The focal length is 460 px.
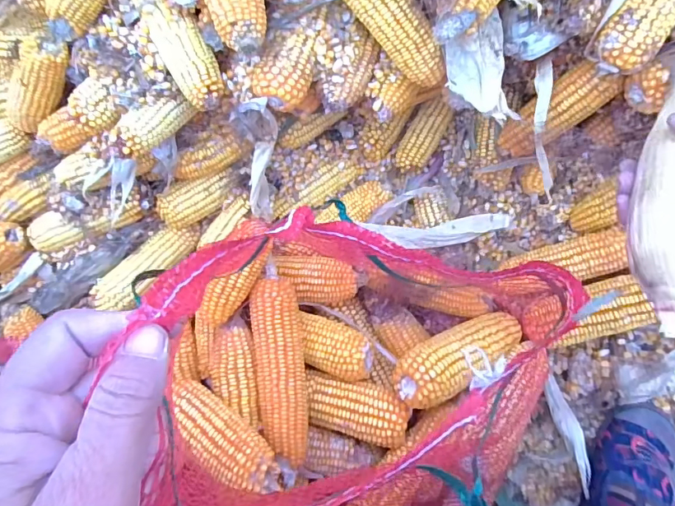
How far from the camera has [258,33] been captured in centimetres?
35.5

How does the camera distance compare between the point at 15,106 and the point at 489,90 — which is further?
the point at 15,106

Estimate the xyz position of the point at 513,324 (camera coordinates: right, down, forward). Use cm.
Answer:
(19.6, 7.8, 53.4)

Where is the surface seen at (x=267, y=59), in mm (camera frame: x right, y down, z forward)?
(-62, -171, 391)

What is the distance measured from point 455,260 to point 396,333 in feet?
0.36

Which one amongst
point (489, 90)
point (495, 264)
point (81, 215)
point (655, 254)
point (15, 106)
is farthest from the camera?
point (495, 264)

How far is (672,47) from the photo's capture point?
0.41m

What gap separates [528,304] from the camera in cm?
56.2

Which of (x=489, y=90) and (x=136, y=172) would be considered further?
(x=136, y=172)

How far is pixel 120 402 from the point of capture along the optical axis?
0.493 ft

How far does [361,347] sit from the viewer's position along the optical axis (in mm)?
492

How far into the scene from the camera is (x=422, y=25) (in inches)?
15.18

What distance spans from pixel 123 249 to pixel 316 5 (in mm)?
373

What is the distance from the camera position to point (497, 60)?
15.11 inches

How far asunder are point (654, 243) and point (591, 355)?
284mm

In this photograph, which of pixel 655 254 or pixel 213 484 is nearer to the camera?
pixel 655 254

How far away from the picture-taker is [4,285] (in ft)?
1.88

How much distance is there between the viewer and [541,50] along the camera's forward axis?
424 mm

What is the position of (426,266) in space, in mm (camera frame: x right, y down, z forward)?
(76, 11, 400)

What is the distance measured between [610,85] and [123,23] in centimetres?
46.6

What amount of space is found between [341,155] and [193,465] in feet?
1.17

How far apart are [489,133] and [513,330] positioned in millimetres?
226

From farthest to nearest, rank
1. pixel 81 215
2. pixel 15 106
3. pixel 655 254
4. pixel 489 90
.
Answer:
pixel 81 215 → pixel 15 106 → pixel 489 90 → pixel 655 254
